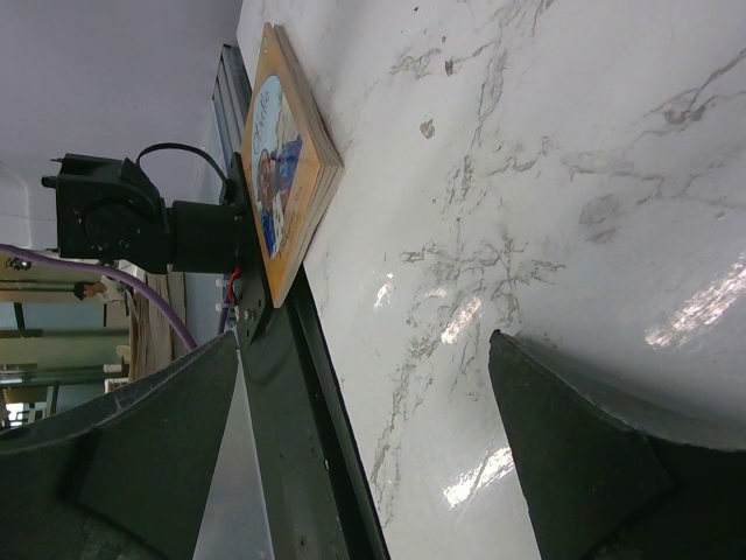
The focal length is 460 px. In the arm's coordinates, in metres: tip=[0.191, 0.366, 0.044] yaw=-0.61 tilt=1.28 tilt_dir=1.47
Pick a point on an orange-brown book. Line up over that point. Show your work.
Orange-brown book: pixel (291, 158)
Going straight down, the gripper lands at: (459, 342)
Gap right in the picture ≈ -0.153 m
Gap up in the picture ≈ 0.124 m
Picture right, in the arm's axes = (cos(yaw), sin(yaw)) = (cos(-0.61), sin(-0.61)) = (0.820, -0.573)
Picture up, in the arm's axes = (-sin(yaw), cos(yaw)) = (0.573, 0.820)
Move = gap right × picture right + gap up × picture up = -0.153 × (0.820, -0.573) + 0.124 × (0.573, 0.820) = (-0.054, 0.189) m
New position = tip + move = (0.191, 0.366) + (-0.054, 0.189) = (0.137, 0.555) m
Length of the move = √((-0.054)² + 0.189²) = 0.197 m
Lined up to begin with (within 0.02 m)? 0.197 ≥ 0.02, so no
